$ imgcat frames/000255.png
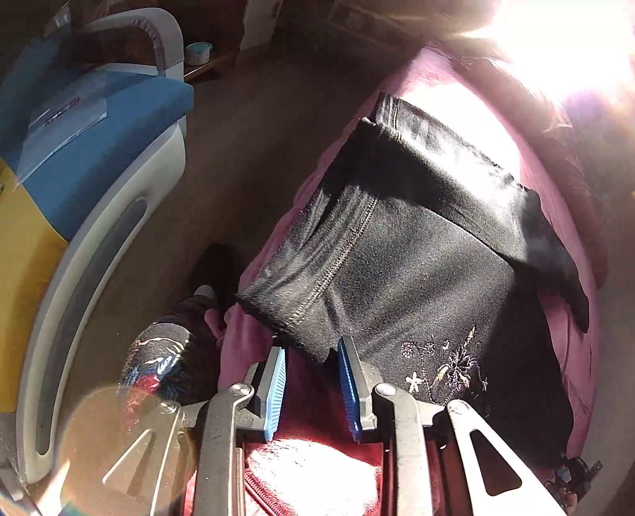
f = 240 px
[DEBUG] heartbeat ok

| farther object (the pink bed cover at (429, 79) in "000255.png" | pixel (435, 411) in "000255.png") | the pink bed cover at (429, 79) in "000255.png" |
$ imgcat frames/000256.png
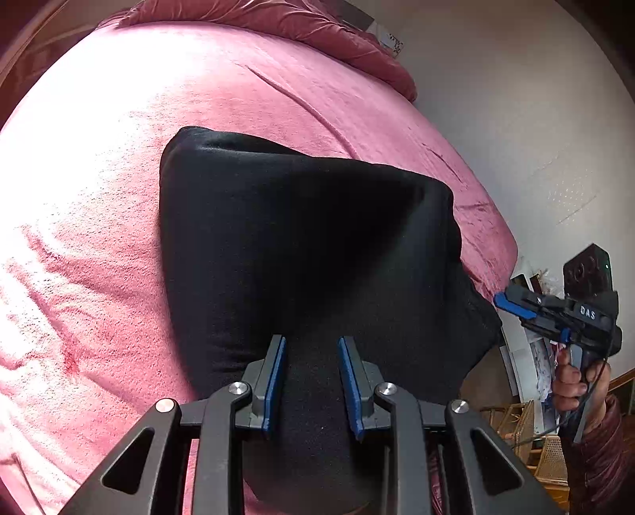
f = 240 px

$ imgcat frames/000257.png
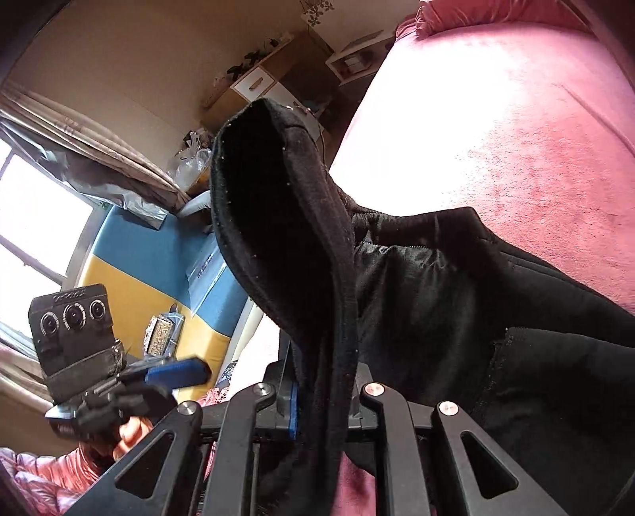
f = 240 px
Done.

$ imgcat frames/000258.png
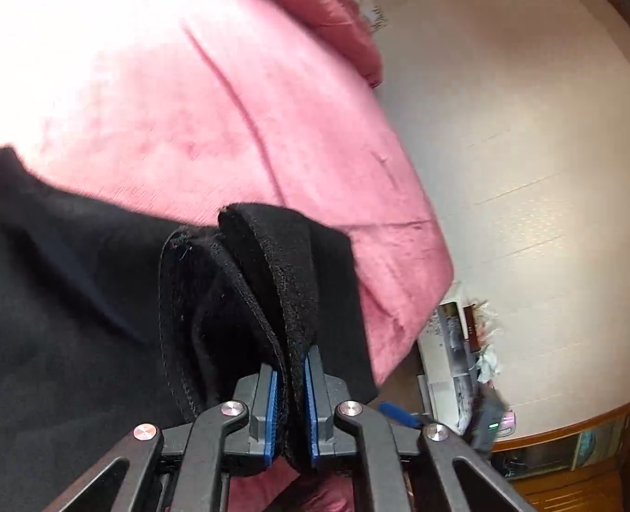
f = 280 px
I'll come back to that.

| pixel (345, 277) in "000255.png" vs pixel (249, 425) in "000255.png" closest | pixel (249, 425) in "000255.png" |
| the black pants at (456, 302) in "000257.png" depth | 166 mm |
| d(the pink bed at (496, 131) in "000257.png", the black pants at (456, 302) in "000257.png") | 228 mm |
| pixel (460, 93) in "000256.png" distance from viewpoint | 1214 mm |
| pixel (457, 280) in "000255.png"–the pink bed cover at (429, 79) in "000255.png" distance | 453 mm |
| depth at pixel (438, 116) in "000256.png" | 1431 mm |
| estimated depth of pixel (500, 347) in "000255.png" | 156 mm |
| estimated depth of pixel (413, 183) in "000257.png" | 254 mm |
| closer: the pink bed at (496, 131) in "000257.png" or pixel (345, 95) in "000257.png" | the pink bed at (496, 131) in "000257.png" |
